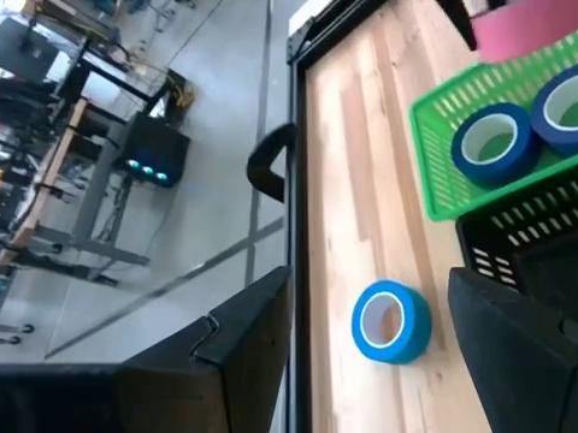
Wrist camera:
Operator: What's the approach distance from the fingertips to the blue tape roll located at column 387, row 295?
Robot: approximately 6.7 in
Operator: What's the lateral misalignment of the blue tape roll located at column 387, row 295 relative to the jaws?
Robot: right: 0.8 in
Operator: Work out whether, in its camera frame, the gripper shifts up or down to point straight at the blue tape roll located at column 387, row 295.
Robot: down
